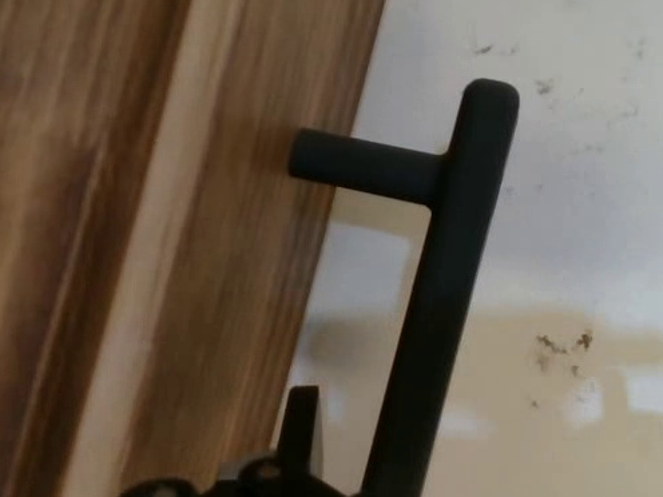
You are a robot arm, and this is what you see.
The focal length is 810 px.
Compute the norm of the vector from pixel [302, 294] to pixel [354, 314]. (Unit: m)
0.025 m
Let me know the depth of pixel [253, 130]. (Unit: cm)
19.1 cm
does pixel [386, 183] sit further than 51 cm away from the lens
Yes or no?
no
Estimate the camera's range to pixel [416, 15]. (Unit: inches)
11.2 in
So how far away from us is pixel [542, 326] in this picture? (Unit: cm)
26.2 cm
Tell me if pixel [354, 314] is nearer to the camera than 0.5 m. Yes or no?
yes
